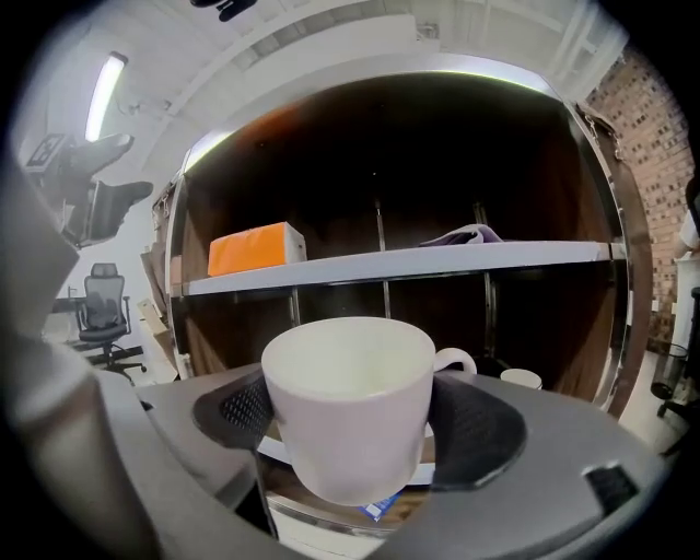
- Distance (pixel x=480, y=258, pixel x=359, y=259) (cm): 12
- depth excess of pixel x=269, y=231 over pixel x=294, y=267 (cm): 6
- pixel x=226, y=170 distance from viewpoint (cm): 30
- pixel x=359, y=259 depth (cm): 16
